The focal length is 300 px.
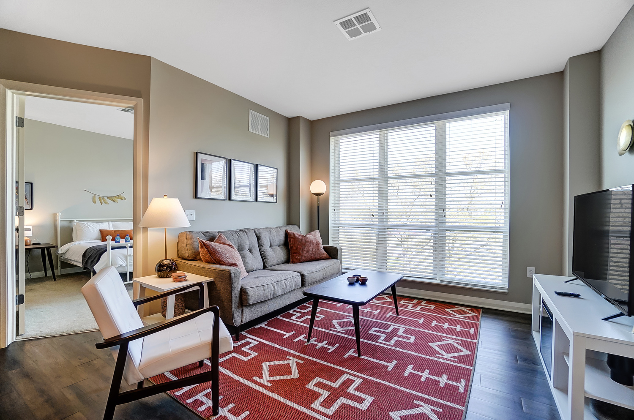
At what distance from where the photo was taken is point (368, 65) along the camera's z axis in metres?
3.08

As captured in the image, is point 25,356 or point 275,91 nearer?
point 25,356

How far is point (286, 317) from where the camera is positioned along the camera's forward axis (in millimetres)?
3232

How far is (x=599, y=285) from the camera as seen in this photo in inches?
74.3

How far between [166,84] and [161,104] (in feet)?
0.73

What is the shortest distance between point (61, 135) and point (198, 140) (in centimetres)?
386

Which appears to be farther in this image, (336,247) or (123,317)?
(336,247)

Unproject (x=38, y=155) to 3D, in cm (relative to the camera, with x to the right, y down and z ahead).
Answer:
(-480, -94, 510)

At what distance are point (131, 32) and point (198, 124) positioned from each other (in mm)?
1050

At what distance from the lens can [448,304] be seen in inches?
146

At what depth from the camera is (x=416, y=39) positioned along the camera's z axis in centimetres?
261

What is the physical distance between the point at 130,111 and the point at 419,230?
4.49 m

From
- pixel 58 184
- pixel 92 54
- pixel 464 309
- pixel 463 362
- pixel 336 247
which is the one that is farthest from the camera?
pixel 58 184

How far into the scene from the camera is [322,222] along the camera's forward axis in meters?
4.88

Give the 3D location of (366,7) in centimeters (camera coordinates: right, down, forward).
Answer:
(37, -151, 221)

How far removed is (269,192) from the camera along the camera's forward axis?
444cm

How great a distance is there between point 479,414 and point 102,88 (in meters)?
3.85

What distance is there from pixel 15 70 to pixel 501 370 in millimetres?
4499

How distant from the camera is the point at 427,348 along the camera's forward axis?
250 cm

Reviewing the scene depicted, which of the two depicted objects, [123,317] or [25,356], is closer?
[123,317]

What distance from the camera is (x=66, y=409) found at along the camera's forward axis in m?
1.72

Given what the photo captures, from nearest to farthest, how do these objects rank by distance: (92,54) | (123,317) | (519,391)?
(123,317) → (519,391) → (92,54)

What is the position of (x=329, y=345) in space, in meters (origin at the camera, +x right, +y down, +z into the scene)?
(0.10, 1.16, 2.55)
